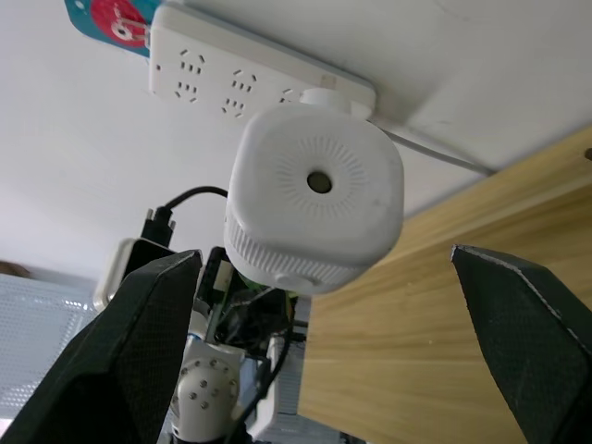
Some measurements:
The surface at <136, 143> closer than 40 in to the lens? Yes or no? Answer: yes
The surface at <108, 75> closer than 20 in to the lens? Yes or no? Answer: yes
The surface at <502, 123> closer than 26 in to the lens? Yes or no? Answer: yes
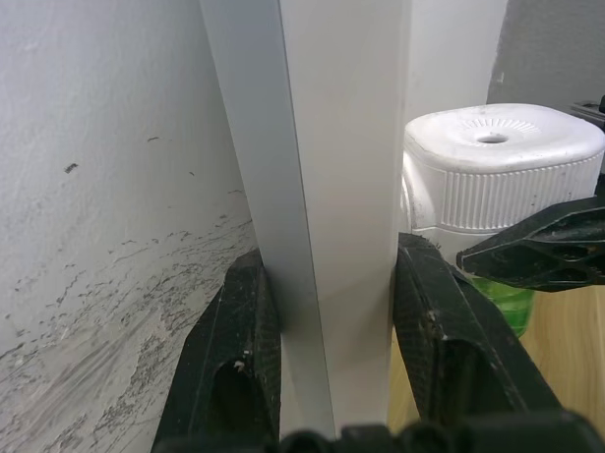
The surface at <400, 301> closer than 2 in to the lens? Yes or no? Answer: no
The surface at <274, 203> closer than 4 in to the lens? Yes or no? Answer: yes
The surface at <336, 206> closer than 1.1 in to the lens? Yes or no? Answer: no
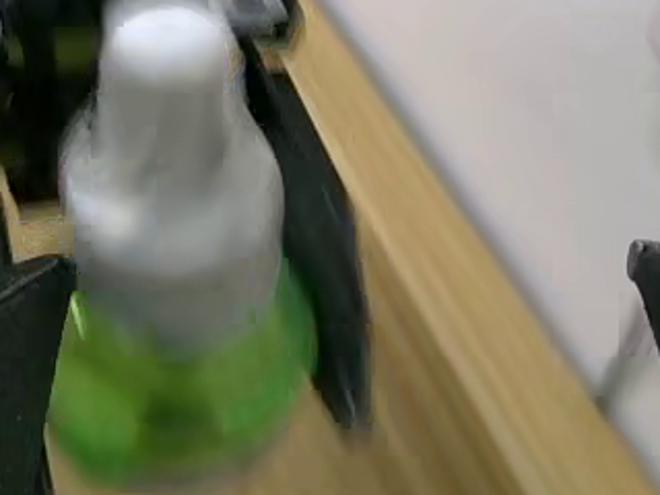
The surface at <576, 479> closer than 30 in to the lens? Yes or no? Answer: yes
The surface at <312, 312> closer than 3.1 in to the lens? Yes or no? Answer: no
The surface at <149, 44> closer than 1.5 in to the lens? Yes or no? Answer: no
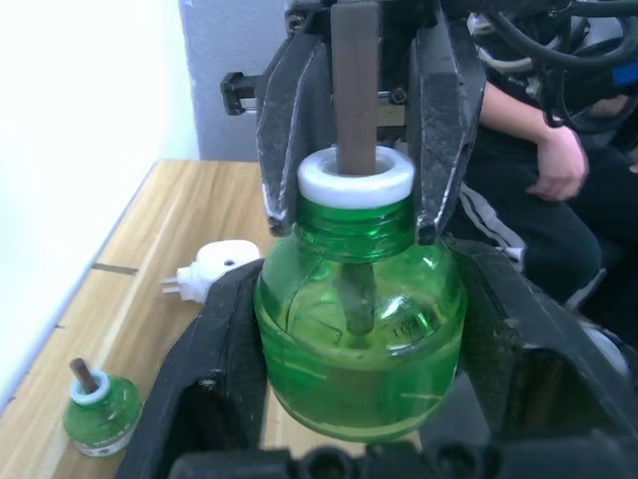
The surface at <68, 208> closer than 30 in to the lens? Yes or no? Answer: yes
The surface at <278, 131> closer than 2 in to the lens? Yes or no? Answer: no
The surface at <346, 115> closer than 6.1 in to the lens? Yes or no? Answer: yes
